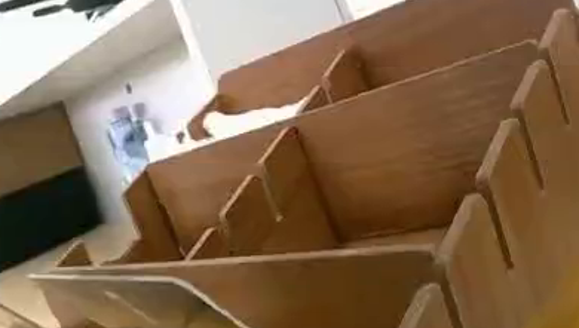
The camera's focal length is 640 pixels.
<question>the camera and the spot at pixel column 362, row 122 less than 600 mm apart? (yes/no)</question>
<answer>Yes.</answer>
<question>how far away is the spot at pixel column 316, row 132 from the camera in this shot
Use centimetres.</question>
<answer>24.1 cm.</answer>
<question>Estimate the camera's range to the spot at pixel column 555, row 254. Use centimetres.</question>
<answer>15.0 cm.</answer>
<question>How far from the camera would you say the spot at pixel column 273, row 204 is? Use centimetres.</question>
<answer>23.6 cm.</answer>
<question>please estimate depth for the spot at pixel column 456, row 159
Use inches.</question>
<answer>8.4 in.</answer>
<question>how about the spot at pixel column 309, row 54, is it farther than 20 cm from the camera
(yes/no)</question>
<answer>Yes.</answer>
